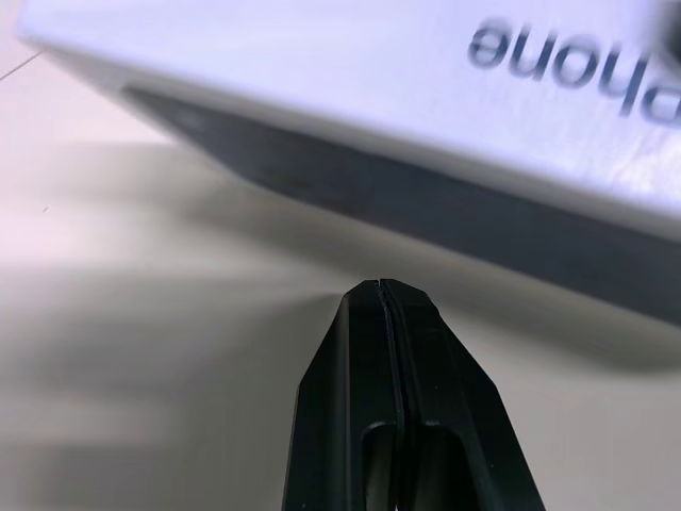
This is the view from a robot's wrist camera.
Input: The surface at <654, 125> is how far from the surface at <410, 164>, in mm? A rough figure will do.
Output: ~34 mm.
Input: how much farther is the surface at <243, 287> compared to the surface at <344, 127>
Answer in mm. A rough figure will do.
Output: ~58 mm.
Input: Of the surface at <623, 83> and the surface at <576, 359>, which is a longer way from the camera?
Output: The surface at <576, 359>.
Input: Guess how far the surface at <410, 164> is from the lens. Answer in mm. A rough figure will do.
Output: ~69 mm.
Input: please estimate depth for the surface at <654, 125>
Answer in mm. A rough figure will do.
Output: ~56 mm.
